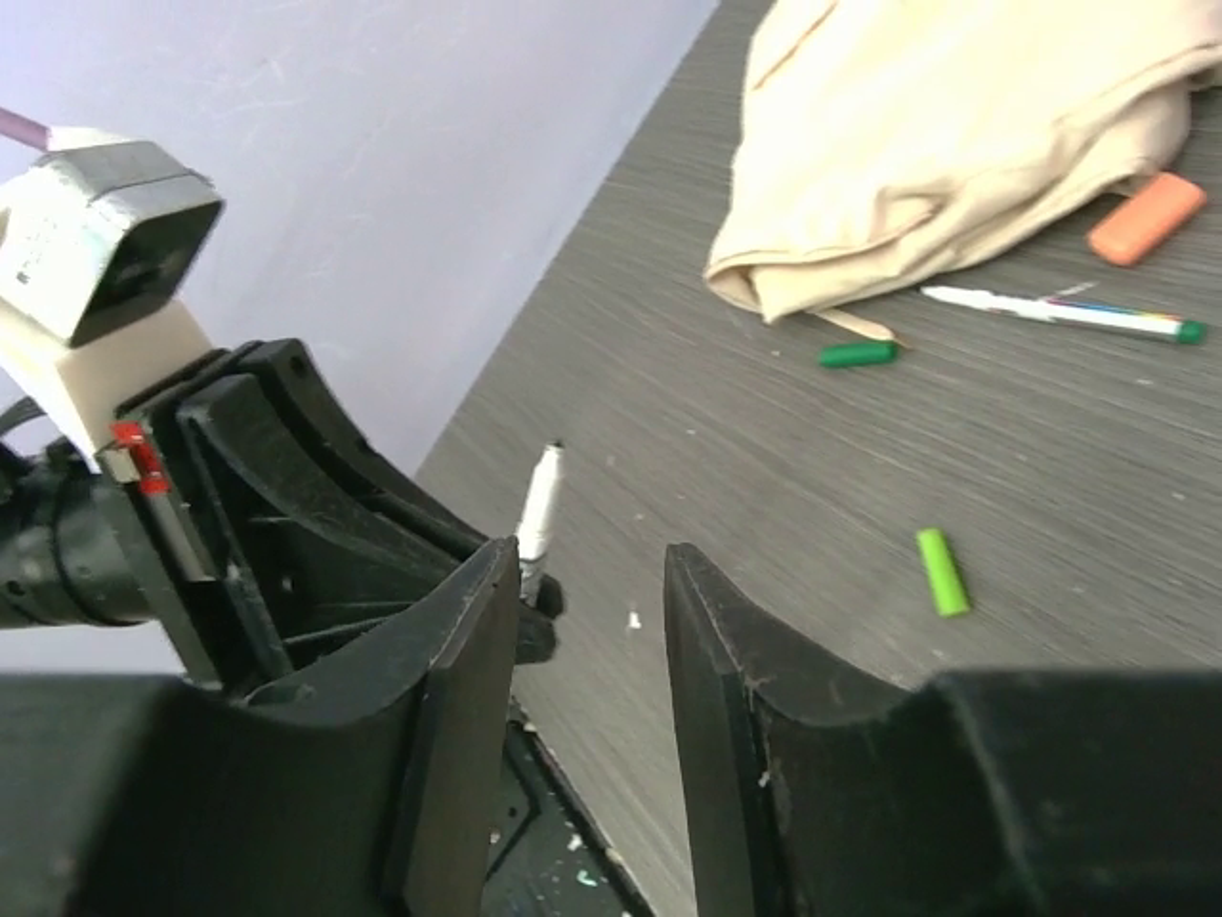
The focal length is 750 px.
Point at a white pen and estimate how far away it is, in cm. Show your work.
Pixel: (1054, 310)
Endpoints: (921, 289), (1204, 333)
Apparent size = √((1204 - 921)² + (333 - 289)²) = 286 px
True size ≈ 12.9 cm
Depth = focal length · true size / apparent size = 750 · 12.9 / 286 = 33.8 cm
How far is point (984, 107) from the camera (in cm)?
38.2
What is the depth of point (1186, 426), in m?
0.31
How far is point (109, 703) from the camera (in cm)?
3.4
